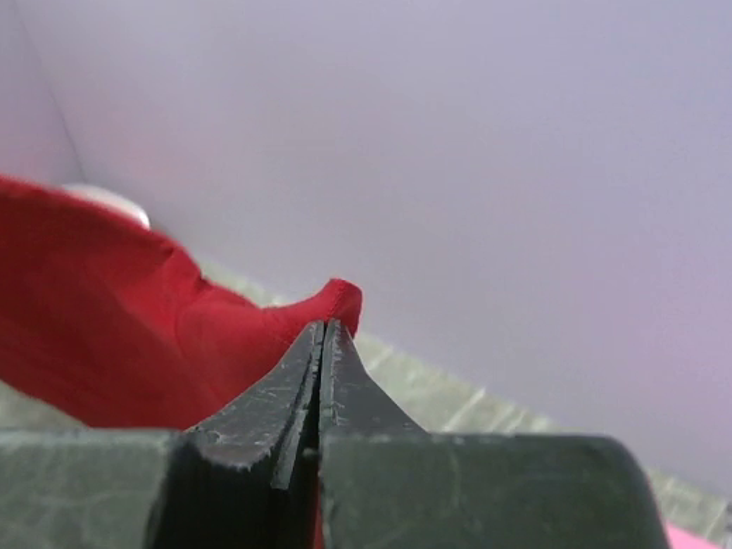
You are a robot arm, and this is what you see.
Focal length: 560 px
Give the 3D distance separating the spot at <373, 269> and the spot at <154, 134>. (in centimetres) They're about 40.5 cm apart.
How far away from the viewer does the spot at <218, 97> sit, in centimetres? It's roughly 72.6 cm from the lens.
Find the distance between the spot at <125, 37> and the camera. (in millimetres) Its depth is about 740 mm.
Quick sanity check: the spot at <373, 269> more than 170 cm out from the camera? No.
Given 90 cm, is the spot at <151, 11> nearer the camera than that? Yes.
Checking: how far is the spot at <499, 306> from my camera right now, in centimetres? 71.3 cm from the camera.
